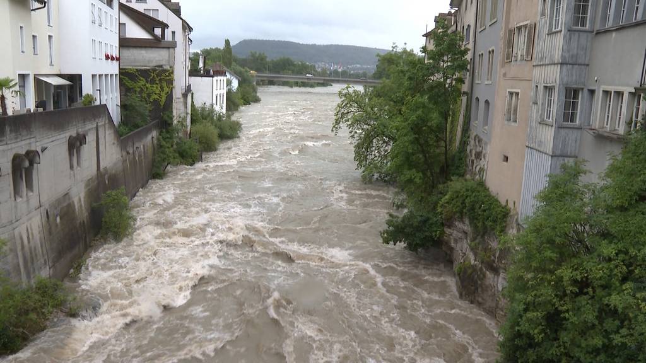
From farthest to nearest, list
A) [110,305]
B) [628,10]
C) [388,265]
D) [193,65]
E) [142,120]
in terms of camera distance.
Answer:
[193,65] → [142,120] → [388,265] → [110,305] → [628,10]

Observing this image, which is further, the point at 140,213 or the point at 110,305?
the point at 140,213

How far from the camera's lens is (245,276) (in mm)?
18422

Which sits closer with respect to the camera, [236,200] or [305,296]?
[305,296]

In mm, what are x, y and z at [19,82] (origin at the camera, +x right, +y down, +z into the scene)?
(-11849, -3851, 21750)

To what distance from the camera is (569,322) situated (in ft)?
31.2

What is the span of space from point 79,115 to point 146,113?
45.3 ft

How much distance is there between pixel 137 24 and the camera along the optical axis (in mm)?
40625

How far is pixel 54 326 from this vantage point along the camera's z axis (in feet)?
47.1

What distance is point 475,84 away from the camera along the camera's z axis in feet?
75.8

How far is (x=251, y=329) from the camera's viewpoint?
1493 centimetres

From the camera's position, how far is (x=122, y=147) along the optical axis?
26219 millimetres

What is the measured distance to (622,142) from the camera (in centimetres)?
1138

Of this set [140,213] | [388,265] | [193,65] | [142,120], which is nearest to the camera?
[388,265]

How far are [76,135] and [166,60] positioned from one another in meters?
18.8

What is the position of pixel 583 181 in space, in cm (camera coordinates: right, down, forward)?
(563, 1, 1206)

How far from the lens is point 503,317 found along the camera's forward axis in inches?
579

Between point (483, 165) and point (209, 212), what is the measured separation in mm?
12346

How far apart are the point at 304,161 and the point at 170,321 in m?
24.7

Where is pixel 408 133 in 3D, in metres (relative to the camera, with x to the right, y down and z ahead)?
(3.52, -1.99, 22.98)

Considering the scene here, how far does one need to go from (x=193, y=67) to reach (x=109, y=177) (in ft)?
179

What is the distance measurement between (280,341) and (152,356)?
3140 mm

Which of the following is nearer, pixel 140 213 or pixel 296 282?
pixel 296 282
